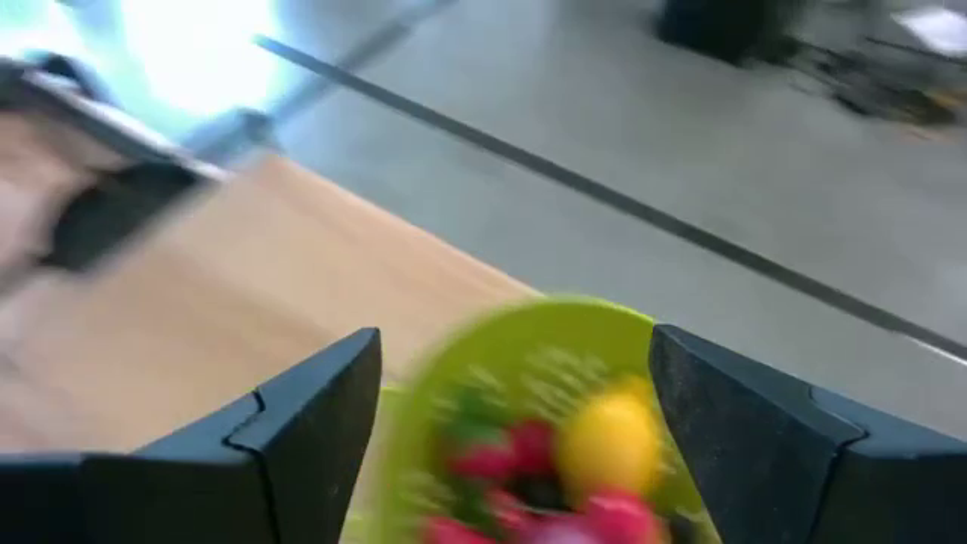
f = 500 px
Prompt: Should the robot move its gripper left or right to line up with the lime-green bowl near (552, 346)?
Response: Right

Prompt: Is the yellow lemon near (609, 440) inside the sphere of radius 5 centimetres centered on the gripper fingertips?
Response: No

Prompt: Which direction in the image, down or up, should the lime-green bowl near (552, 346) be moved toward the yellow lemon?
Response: Down

